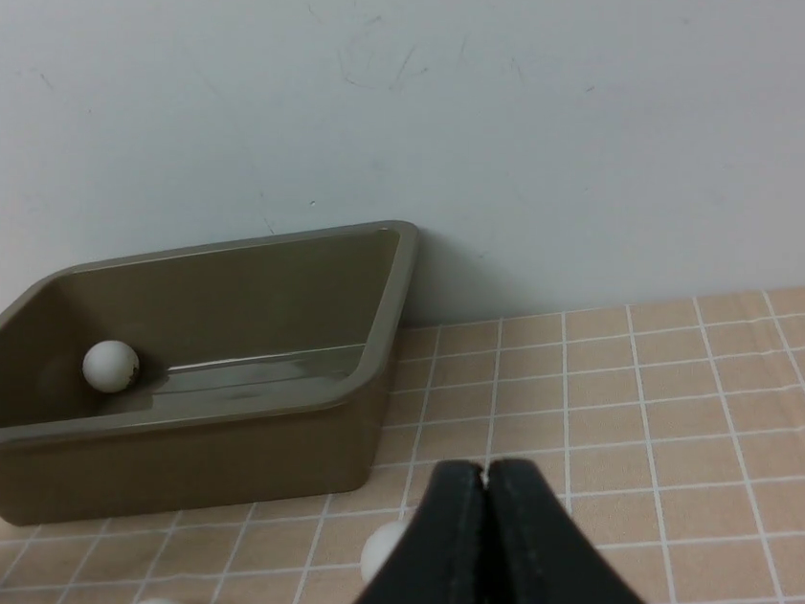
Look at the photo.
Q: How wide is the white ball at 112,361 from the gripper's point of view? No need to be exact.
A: 39 millimeters
